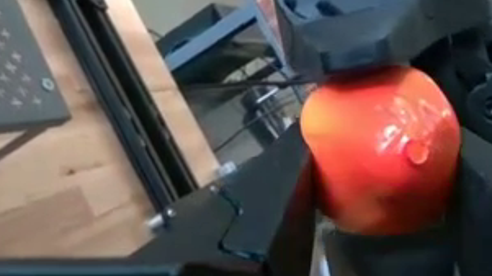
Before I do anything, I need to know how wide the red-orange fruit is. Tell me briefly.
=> Around 2.6 centimetres, I'd say.
